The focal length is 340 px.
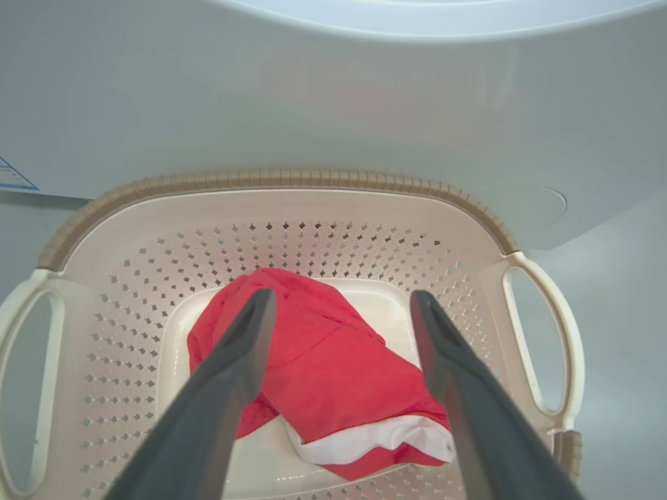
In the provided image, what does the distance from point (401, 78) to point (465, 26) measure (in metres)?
0.036

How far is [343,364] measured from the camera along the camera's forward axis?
23.1 centimetres

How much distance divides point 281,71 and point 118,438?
243 mm

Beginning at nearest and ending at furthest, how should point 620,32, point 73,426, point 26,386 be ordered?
point 620,32 < point 73,426 < point 26,386

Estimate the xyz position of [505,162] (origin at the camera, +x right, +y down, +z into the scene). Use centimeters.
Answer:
(12.1, -6.1, 23.2)

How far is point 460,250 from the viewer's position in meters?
0.222

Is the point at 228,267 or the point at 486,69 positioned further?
the point at 228,267

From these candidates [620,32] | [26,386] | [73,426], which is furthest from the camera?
[26,386]

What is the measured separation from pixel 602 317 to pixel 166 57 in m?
0.459

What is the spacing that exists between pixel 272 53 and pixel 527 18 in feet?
0.371

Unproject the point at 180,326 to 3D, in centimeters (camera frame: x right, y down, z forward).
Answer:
(-12.5, 6.4, 28.6)

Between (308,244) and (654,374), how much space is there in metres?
0.402

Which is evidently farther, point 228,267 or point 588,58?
point 228,267

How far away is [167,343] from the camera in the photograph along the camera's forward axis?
0.912 ft

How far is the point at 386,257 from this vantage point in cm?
28.0

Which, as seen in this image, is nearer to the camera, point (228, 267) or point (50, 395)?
point (50, 395)

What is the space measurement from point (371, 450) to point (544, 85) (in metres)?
0.249

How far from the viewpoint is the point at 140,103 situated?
184 mm

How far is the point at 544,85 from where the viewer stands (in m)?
0.167

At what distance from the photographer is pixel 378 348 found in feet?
0.796

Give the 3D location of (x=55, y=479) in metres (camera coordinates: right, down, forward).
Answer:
(-0.138, 0.114, 0.167)

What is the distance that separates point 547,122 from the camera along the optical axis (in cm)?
19.3

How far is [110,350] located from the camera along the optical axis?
0.746 ft
